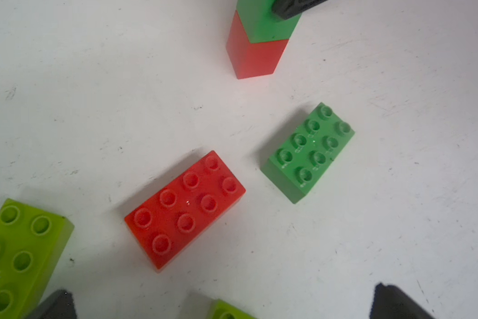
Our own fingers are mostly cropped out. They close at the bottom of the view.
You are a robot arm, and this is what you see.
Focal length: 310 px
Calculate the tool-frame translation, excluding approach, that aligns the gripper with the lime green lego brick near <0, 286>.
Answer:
Move the gripper 10.2 centimeters left and 3.3 centimeters down.
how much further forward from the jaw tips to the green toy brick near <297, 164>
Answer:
Roughly 10.3 centimeters.
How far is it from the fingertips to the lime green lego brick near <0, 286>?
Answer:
My estimate: 11.2 centimeters.
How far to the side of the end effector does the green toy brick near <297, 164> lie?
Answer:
My estimate is 4.5 centimeters right.
